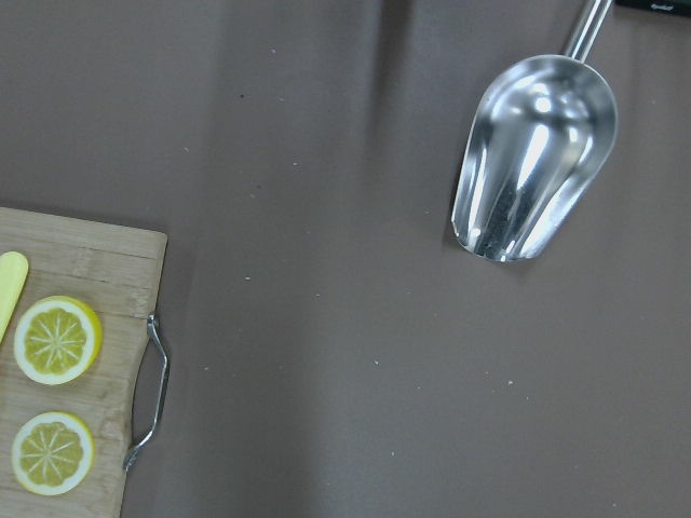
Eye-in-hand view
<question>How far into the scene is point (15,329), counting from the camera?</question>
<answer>Maybe 36.5 cm.</answer>
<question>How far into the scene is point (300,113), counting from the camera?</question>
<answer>39.1 cm from the camera.</answer>
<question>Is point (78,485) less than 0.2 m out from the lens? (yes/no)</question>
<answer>no</answer>
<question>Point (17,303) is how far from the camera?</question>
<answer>Looks like 36.7 cm.</answer>
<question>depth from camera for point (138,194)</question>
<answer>Point (138,194) sits about 38.7 cm away.</answer>
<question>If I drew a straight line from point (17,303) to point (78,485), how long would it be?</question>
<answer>Best guess: 14.0 cm.</answer>
